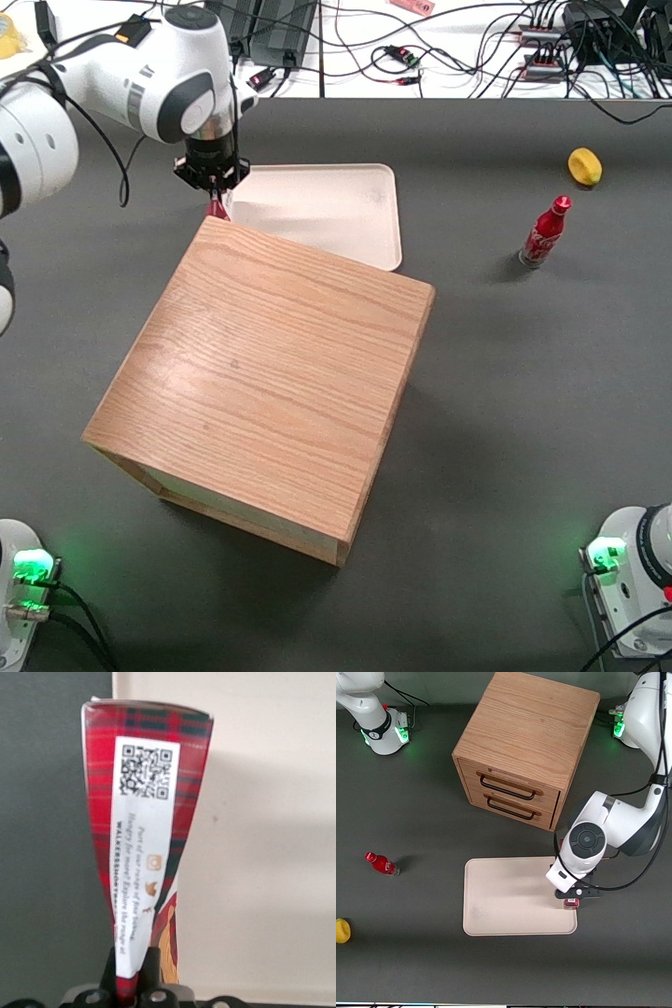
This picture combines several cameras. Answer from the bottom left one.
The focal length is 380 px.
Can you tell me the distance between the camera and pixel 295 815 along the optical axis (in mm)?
267

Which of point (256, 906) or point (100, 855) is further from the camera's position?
point (256, 906)

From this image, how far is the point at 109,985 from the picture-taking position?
12.6 centimetres

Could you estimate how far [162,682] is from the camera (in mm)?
255

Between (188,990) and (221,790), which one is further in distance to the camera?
(221,790)

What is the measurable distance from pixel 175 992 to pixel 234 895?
0.159 metres

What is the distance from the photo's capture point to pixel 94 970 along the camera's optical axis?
0.302 m

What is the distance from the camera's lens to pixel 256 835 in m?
0.272

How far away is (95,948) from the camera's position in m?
0.299

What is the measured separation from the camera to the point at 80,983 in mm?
305

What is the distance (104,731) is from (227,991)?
0.246 m

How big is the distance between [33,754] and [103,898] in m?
0.117

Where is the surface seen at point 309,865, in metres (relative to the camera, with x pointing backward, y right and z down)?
(-0.273, 0.100, 0.018)

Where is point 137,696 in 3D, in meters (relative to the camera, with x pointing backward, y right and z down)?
(-0.257, -0.021, -0.097)

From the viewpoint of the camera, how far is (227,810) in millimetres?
269

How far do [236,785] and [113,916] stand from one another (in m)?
0.172

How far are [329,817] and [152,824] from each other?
192 millimetres

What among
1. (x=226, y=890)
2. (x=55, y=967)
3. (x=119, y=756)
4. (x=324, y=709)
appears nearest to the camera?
(x=119, y=756)

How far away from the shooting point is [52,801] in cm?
27.7

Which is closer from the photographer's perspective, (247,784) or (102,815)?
(102,815)

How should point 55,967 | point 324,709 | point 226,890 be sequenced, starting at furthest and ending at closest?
point 55,967 → point 226,890 → point 324,709

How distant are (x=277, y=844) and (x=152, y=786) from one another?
18.0 centimetres

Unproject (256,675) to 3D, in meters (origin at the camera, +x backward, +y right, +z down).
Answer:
(-0.251, 0.058, -0.108)
